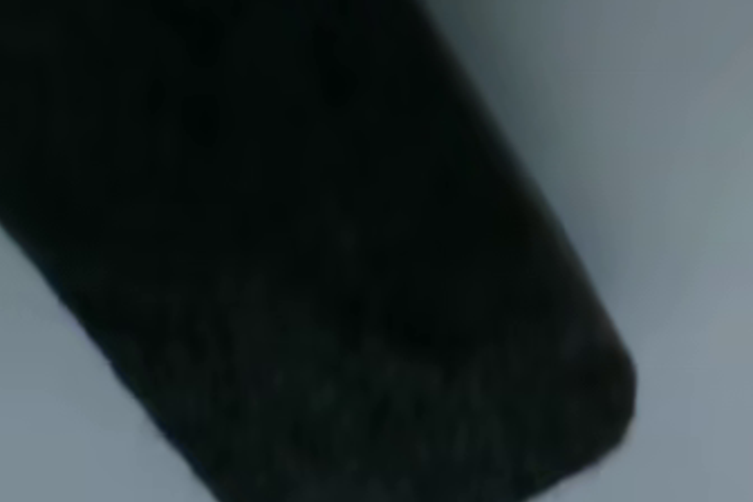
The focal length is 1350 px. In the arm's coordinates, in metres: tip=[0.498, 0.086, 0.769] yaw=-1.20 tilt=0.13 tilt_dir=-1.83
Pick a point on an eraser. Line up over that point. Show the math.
Eraser: at (191, 70)
Spot straight below the gripper: (294, 281)
Gap right in the picture: about -0.010 m
Gap up in the picture: about 0.025 m
Picture right, in the arm's axes = (cos(yaw), sin(yaw)) = (cos(-1.20), sin(-1.20)) = (0.362, -0.932)
Picture up, in the arm's axes = (-sin(yaw), cos(yaw)) = (0.932, 0.362)
Move = gap right * picture right + gap up * picture up = -0.010 * (0.362, -0.932) + 0.025 * (0.932, 0.362) = (0.020, 0.018) m
New position = tip + move = (0.498, 0.086) + (0.020, 0.018) = (0.518, 0.104) m
Distance to move = sqrt(0.020^2 + 0.018^2) = 0.027 m
Lined up before moving (within 0.02 m)? 0.027 >= 0.02, so no
